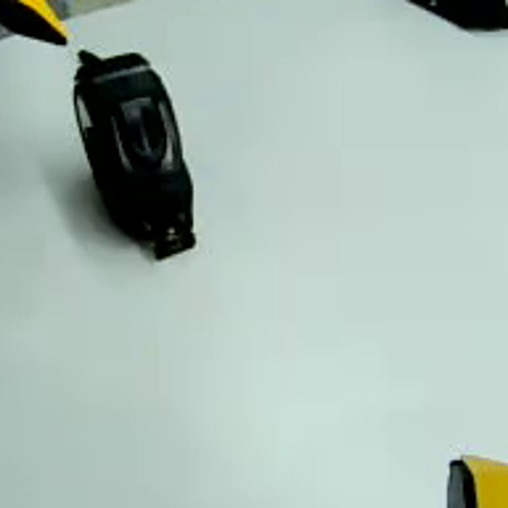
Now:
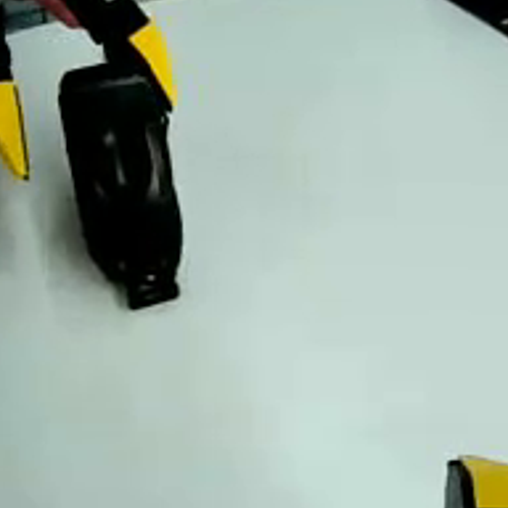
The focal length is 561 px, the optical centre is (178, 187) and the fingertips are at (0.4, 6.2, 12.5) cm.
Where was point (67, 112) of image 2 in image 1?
[86, 100]
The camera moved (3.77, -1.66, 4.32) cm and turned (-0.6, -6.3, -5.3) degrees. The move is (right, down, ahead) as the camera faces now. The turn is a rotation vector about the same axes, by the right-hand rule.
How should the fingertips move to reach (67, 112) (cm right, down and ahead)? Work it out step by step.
Same point in image 1: (86, 100)
Lens distortion: small
Corrected for the turn = (86, 100) rotated by (0.6, 6.3, 5.3) degrees = (157, 90)
Parallax in x = 157 - 67 = 90 px
Pixels from centre = 157 - 178 = -21 px
Depth = (focal length * move right - pixels from centre * move ahead) / parallax = (561 * 3.77 - (-21) * 4.32) / 90 = (2114.97 - (-90.72)) / 90 = 2205.69 / 90 = 24.5 cm
Right of the camera = (x - centre x) * depth / focal length = (67 - 178) * 24.5 / 561 = -4.8 cm
Down from the camera = (y - centre y) * depth / focal length = (112 - 187) * 24.5 / 561 = -3.3 cm
From the fingertips = (right, down, depth) - fingertips = (-4.8, -3.3, 24.5) - (0.4, 6.2, 12.5) = (-5.2, -9.5, 12.0) cm
Would closing now pinch that exact spot? no
